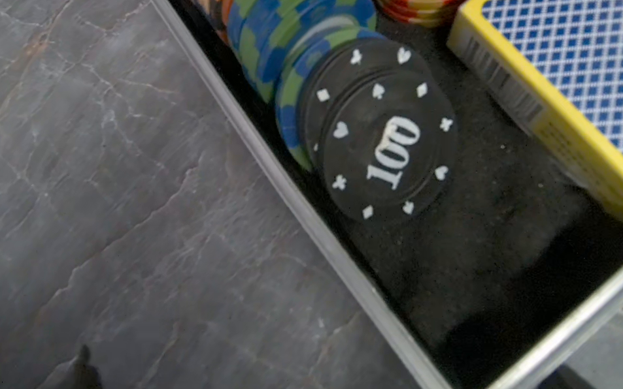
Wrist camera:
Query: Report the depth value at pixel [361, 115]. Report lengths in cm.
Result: 10.1
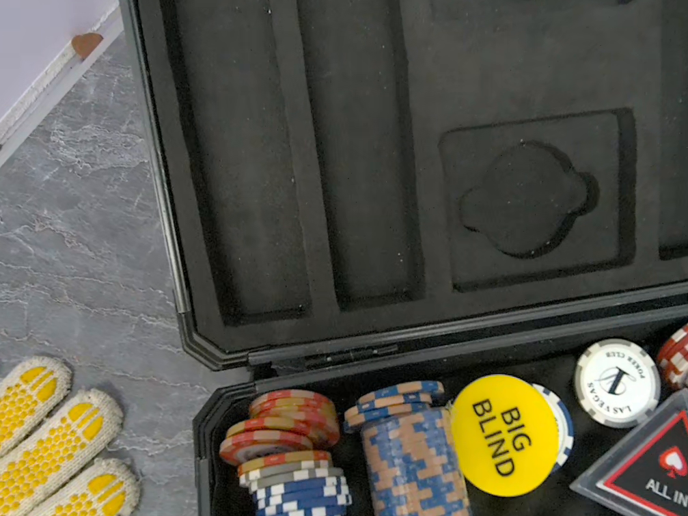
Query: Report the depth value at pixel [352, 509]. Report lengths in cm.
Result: 19.3
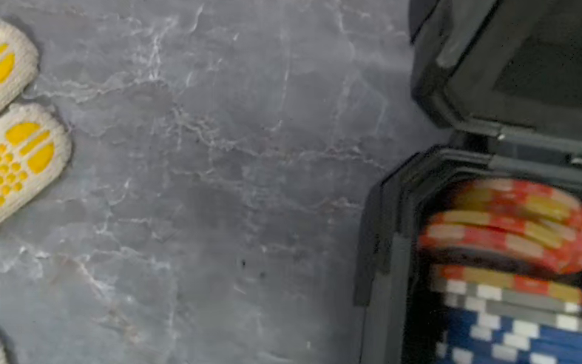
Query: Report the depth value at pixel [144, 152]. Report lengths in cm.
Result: 18.8
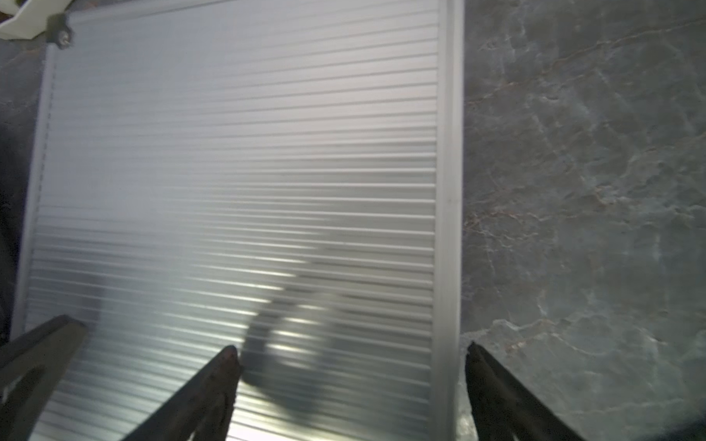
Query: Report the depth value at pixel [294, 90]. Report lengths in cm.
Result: 10.5
